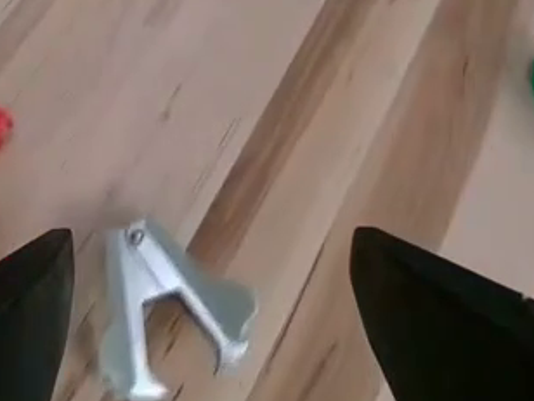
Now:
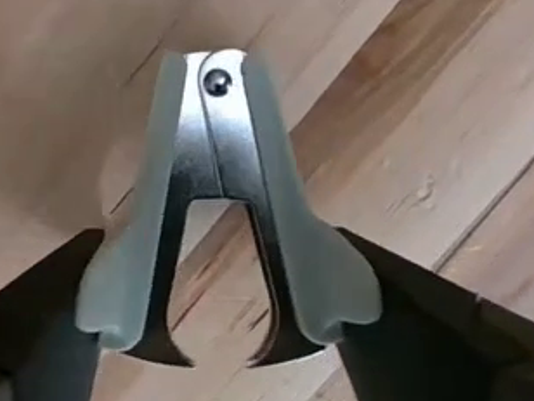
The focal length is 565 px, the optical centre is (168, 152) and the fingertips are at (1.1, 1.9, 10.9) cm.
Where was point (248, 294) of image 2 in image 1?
[190, 355]
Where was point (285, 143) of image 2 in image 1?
[185, 256]
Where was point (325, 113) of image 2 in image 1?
[202, 238]
